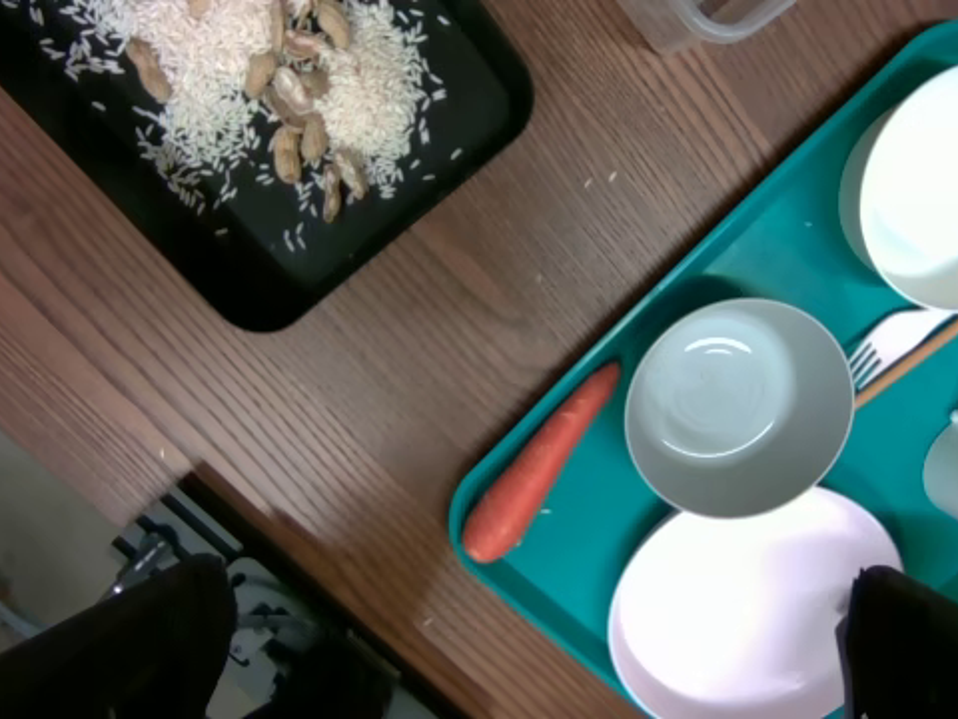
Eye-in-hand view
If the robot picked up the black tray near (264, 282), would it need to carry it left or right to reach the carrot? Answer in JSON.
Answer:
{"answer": "right"}
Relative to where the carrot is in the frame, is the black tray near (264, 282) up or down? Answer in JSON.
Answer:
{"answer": "up"}
